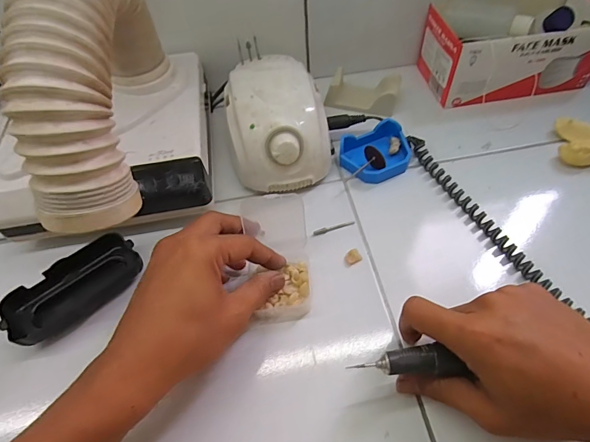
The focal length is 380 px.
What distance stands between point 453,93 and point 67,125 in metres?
0.416

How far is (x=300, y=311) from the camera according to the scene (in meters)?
0.328

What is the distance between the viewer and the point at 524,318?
0.234m

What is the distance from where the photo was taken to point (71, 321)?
33.5 cm

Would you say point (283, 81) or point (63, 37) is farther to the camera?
point (283, 81)

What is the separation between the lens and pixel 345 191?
0.406 m

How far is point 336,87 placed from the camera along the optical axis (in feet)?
1.596

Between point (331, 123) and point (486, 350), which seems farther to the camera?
point (331, 123)

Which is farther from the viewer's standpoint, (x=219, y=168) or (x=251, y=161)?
(x=219, y=168)

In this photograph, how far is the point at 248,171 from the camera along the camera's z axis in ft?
1.279

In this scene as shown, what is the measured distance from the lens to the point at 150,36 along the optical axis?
37.5 centimetres

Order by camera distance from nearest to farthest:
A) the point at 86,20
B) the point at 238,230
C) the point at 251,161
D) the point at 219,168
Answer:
the point at 86,20, the point at 238,230, the point at 251,161, the point at 219,168

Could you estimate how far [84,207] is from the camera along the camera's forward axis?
24.7 cm

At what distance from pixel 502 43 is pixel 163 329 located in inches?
17.45

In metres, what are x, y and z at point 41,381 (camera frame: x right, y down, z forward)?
(-0.210, 0.134, 0.330)

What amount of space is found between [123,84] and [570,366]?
440 mm

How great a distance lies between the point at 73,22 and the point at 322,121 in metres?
0.224

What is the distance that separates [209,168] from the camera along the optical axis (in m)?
0.380

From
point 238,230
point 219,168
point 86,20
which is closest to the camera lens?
point 86,20

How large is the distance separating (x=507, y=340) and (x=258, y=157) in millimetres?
265

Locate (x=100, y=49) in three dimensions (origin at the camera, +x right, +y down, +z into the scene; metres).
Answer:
(-0.123, -0.109, 0.249)

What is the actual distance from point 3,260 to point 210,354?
0.312 metres

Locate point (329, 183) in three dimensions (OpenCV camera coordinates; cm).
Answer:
(3.8, -4.1, 41.4)
